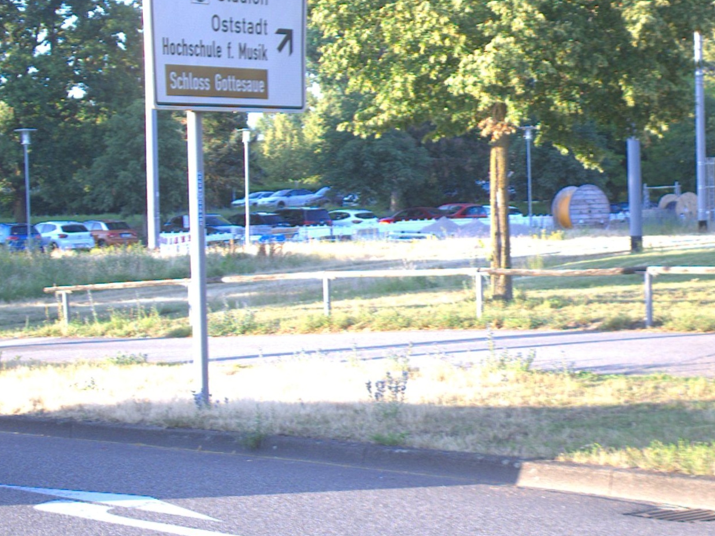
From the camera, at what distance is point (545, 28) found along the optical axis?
23.7 metres

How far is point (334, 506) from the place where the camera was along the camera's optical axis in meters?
10.7

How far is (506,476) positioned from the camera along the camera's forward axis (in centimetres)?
1164

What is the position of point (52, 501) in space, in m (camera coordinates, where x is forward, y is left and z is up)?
(11.21, 1.72, -1.31)

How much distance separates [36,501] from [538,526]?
2.91 meters

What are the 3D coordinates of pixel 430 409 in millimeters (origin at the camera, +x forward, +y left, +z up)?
(14791, -543, -1053)

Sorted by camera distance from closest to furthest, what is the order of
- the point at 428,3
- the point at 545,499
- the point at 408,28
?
the point at 545,499 → the point at 428,3 → the point at 408,28

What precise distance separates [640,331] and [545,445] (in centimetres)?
933

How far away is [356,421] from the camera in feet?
45.6

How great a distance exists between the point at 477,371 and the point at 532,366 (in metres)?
0.52

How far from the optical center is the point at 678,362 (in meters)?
17.9

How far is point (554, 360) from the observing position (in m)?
17.9

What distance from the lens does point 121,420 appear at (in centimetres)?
1454

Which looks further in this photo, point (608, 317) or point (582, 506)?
point (608, 317)

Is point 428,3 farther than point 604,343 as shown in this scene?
Yes

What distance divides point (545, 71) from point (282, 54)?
28.1 feet

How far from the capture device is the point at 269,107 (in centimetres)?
1557

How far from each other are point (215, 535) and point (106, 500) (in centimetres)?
156

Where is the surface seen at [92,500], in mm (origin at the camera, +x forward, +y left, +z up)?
(11085, 1480, -1290)

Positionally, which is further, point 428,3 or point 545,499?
point 428,3

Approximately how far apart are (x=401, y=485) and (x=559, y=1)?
13757 mm

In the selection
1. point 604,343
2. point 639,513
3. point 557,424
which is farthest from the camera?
point 604,343

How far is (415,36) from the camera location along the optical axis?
25.4 meters
